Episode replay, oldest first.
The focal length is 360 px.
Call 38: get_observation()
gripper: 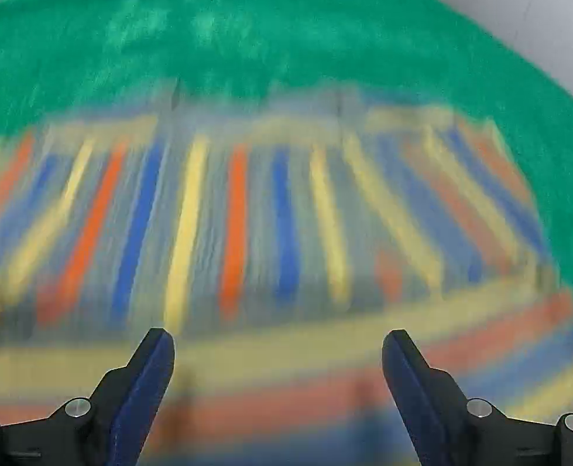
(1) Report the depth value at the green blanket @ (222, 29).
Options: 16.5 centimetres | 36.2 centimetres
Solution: 36.2 centimetres
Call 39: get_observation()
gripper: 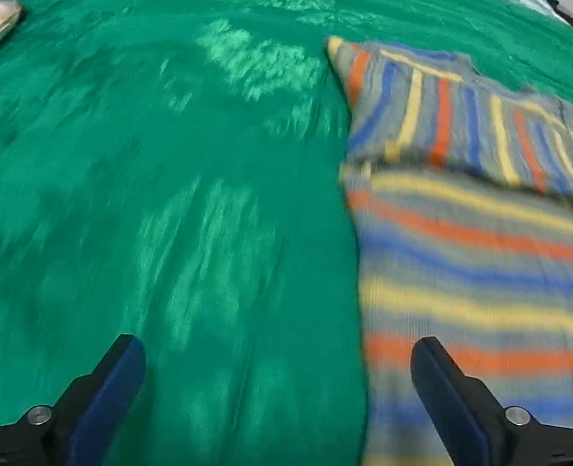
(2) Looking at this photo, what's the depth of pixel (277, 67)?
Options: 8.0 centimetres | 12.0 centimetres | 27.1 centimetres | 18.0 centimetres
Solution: 27.1 centimetres
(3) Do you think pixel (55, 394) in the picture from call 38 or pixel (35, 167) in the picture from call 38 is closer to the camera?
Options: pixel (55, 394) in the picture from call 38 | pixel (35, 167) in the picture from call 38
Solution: pixel (55, 394) in the picture from call 38
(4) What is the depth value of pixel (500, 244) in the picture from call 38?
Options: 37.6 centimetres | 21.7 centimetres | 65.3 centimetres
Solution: 21.7 centimetres
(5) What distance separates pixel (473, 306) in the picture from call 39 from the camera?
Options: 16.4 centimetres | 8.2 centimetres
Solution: 16.4 centimetres
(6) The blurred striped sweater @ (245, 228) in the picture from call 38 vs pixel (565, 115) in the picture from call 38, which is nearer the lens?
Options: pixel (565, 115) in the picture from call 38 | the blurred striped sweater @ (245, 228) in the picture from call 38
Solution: the blurred striped sweater @ (245, 228) in the picture from call 38
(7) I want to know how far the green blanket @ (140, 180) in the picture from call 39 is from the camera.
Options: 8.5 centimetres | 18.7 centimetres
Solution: 18.7 centimetres
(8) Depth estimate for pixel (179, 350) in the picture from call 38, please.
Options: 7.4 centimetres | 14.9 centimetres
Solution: 14.9 centimetres
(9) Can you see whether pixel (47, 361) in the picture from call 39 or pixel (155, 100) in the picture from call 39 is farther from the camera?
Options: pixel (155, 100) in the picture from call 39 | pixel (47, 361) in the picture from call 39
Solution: pixel (155, 100) in the picture from call 39
